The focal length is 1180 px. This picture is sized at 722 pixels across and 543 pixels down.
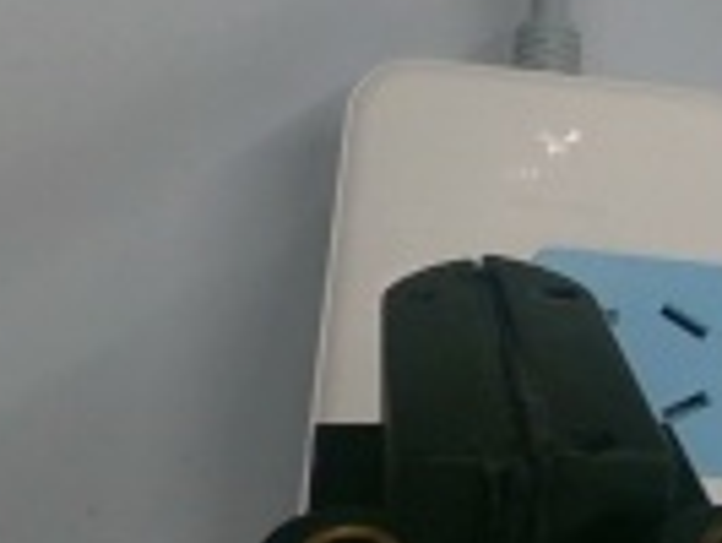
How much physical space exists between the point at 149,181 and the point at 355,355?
63mm

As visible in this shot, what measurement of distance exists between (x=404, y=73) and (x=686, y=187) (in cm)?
4.9

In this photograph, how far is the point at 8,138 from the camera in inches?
8.59

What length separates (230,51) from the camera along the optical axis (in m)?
0.228

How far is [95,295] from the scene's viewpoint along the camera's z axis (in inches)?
8.13

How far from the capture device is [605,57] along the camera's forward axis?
0.763ft

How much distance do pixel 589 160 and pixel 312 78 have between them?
6.2cm

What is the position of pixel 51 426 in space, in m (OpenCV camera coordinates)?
(-0.052, 0.026, 0.197)

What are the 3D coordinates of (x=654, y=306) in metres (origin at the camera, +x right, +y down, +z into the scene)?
(0.045, 0.005, 0.179)

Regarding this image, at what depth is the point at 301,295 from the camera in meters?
0.209

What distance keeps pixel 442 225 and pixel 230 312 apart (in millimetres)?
45

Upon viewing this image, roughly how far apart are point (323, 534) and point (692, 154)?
0.443 ft

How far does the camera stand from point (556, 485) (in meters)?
0.078

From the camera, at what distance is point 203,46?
22.8 centimetres

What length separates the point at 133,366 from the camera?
0.201 meters

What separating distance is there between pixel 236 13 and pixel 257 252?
0.052m

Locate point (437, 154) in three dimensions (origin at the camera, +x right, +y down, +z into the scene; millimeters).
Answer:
(12, -19, 188)

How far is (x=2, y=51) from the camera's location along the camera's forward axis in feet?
0.741
